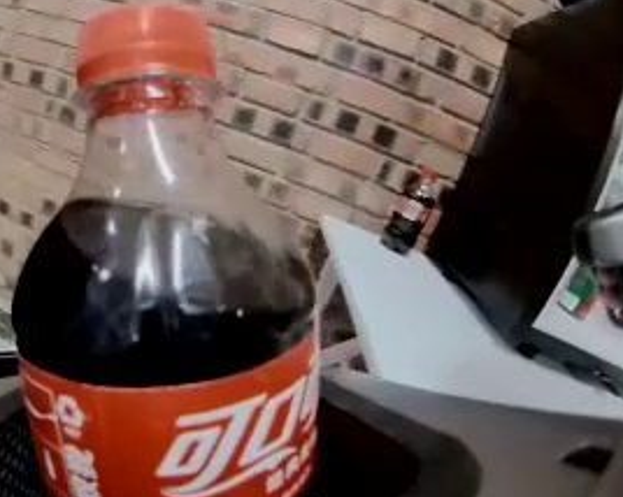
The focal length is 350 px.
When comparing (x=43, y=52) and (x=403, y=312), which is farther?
(x=43, y=52)

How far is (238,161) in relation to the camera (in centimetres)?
67.7

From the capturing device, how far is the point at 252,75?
620 millimetres

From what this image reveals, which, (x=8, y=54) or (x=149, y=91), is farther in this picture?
(x=8, y=54)

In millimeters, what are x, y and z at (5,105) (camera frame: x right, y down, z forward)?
(-694, -338, 560)

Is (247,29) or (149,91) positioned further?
(247,29)

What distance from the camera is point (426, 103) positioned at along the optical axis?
67.3 centimetres

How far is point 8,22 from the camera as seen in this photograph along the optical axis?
0.49m

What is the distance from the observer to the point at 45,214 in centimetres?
67.1

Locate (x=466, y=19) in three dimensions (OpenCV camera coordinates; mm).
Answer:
(329, -415, 621)

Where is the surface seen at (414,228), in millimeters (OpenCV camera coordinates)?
(183, -33, 656)

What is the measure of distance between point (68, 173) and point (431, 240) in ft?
2.64

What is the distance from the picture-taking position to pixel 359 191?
72.2 cm

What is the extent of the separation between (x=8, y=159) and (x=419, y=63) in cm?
94.8

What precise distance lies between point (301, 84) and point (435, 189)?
0.34 m

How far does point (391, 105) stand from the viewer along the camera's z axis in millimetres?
668

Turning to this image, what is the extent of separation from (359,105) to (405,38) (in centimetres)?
15.7

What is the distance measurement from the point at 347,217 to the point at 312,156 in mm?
141

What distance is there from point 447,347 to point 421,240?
0.38 metres

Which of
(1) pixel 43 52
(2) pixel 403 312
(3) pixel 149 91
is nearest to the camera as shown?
(3) pixel 149 91

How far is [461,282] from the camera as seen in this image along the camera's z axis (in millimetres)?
643

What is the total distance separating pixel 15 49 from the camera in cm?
51.7

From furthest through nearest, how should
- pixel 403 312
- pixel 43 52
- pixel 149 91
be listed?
pixel 43 52
pixel 403 312
pixel 149 91
